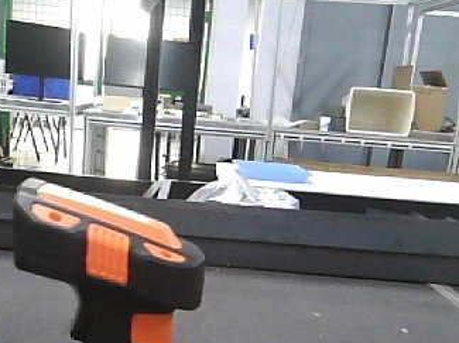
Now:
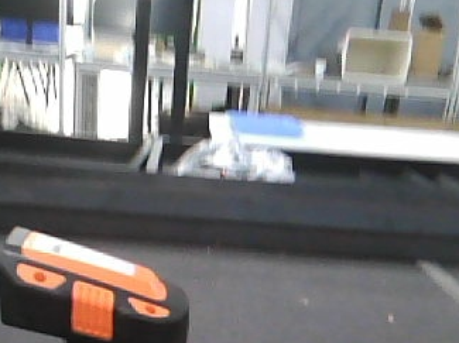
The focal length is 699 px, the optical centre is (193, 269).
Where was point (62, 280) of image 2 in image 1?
[78, 221]
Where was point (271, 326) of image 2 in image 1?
[283, 334]
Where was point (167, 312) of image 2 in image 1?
[183, 258]
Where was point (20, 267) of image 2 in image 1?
[36, 207]
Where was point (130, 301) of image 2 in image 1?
[146, 245]
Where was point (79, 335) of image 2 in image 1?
[94, 278]
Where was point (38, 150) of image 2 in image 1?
hidden
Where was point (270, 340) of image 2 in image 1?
out of view
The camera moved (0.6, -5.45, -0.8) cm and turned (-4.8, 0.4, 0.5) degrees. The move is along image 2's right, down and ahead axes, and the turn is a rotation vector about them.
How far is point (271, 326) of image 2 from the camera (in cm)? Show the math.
Match in image 1: (283, 334)
Lens distortion: small
With the camera's turn undone = (283, 334) rotated by (4.8, -0.4, -0.5) degrees = (278, 274)
Disparity in y = 274 - 326 = -52 px
Pixels from centre = 274 - 269 = 5 px
Depth = (focal length * move down - pixels from centre * move ahead) / disparity = (699 * (-5.45) - 5 * (-0.8)) / (-52) = (-3809.55 - (-4)) / (-52) = -3805.55 / (-52) = 73.2 cm
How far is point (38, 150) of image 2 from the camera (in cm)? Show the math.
Match in image 1: hidden, so can't triangulate
Estimated depth ≈ 178.9 cm
